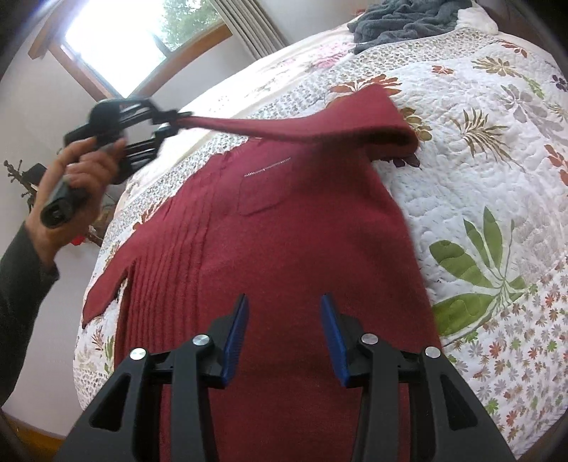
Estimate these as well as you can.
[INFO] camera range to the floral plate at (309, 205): not visible
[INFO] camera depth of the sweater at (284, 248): 22.9 centimeters
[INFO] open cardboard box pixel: open cardboard box not found
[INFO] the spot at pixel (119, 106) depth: 16.9 centimeters
